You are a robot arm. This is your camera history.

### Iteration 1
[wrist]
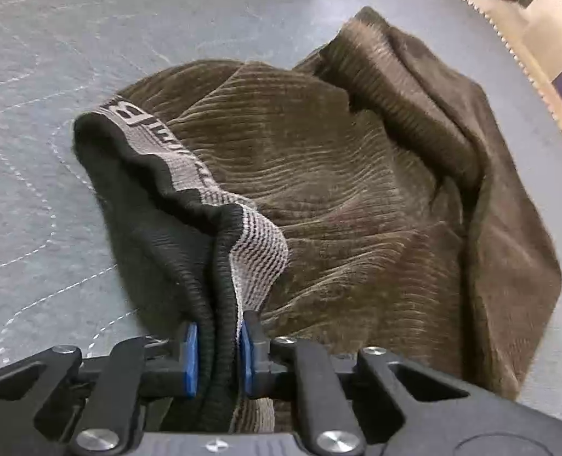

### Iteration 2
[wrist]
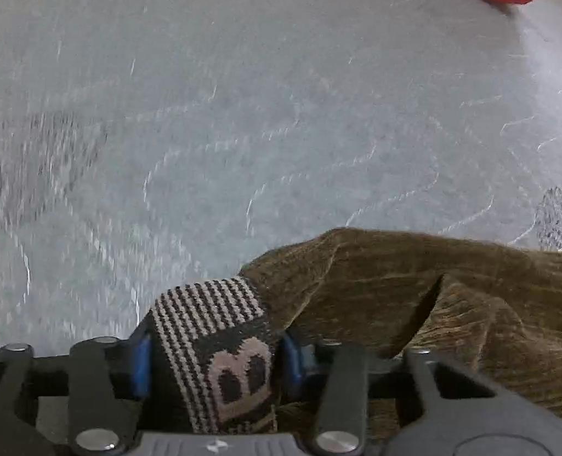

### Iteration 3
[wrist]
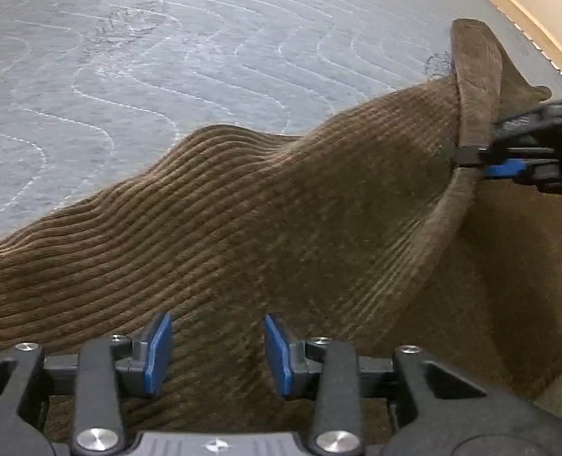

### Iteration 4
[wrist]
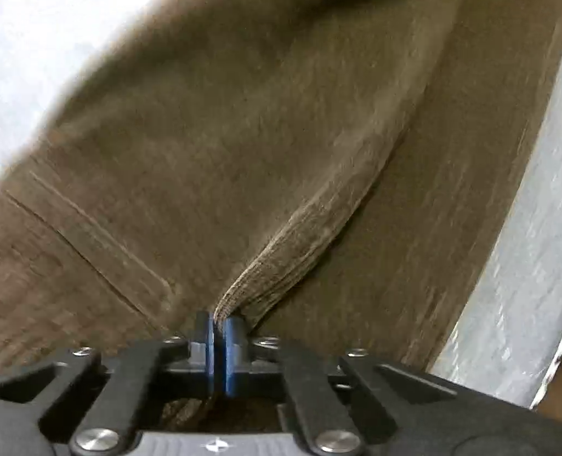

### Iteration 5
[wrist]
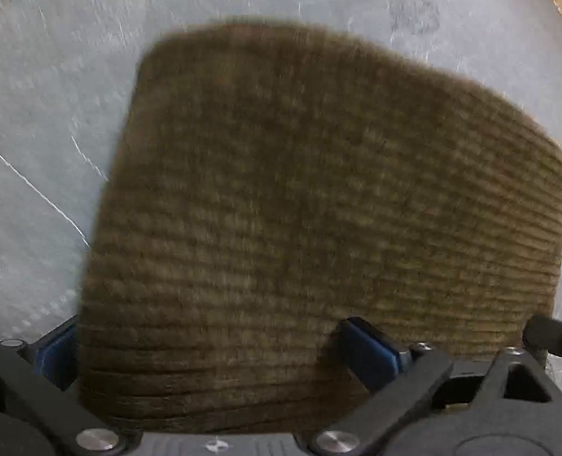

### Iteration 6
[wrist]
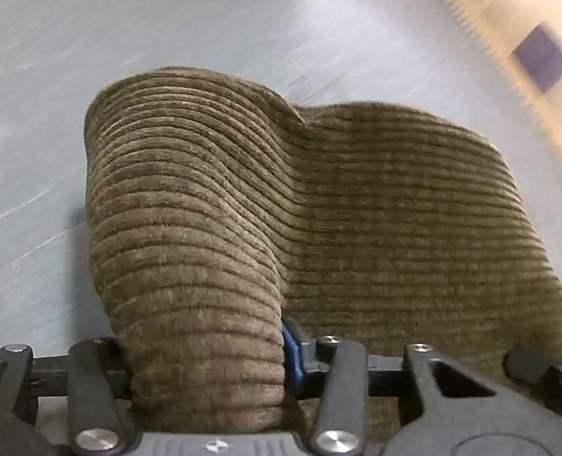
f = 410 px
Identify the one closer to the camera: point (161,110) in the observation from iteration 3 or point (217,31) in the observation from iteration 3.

The closer one is point (161,110) in the observation from iteration 3.

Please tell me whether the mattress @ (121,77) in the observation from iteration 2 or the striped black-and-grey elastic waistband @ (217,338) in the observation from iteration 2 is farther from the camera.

The mattress is further away.

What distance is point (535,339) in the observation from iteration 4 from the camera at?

The depth is 0.217m.

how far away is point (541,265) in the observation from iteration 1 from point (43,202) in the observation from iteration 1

I get 0.590m.

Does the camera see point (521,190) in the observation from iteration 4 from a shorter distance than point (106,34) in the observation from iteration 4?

Yes

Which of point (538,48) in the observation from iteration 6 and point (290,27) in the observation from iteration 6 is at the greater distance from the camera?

Point (538,48) in the observation from iteration 6 is more distant.

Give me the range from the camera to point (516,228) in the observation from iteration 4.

Maybe 0.236m.

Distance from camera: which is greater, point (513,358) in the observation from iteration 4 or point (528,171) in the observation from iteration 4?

I think point (528,171) in the observation from iteration 4.

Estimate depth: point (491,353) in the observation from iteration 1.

The depth is 0.327m.

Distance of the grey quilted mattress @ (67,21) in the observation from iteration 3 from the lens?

Approximately 0.359m.

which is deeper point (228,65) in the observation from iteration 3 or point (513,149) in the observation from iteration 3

Point (228,65) in the observation from iteration 3 is the farther one.

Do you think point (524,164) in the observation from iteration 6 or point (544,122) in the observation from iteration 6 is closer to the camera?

Point (524,164) in the observation from iteration 6 is nearer.

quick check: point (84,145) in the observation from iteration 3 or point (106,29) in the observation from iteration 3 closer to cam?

Pretty sure it's point (84,145) in the observation from iteration 3.

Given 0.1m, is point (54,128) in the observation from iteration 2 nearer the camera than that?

No

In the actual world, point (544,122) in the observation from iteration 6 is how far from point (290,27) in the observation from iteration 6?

Somewhere around 1.312m.

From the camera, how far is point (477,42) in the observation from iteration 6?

Somewhere near 1.415m.

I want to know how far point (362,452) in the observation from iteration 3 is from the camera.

I'd say 0.061m.

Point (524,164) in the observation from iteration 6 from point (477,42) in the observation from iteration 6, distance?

Roughly 0.757m.

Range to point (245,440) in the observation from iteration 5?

I'd say 0.066m.

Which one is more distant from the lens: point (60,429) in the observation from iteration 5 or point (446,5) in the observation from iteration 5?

Point (446,5) in the observation from iteration 5, by depth.

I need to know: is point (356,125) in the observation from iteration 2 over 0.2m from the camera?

Yes

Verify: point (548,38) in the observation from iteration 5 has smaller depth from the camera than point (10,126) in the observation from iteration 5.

No

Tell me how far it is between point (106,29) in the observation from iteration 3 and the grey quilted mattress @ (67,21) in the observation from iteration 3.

0.048m or so.

